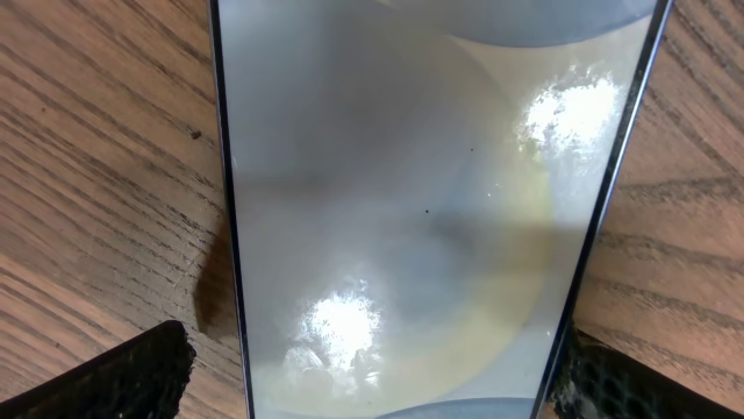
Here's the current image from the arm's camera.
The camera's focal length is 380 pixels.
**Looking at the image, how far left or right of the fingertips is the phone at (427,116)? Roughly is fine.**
Right: 1 cm.

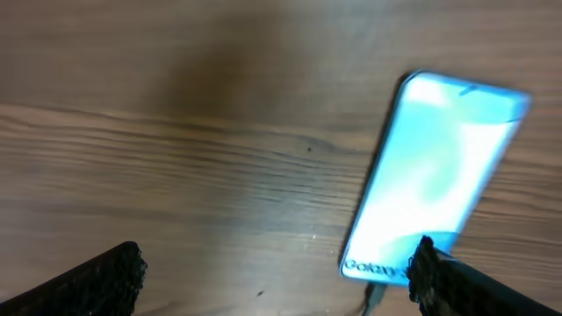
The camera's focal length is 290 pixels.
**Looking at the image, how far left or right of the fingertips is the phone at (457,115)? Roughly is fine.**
Right: 11 cm.

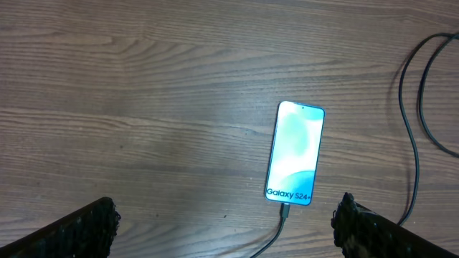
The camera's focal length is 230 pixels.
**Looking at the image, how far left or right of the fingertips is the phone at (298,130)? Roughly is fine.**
Right: 11 cm.

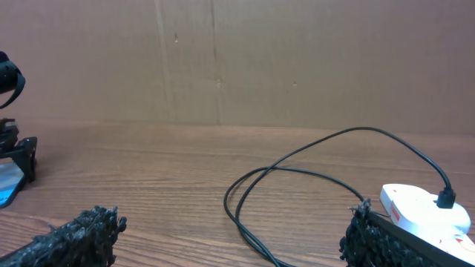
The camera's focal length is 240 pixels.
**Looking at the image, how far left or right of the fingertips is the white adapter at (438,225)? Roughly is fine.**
Right: 21 cm.

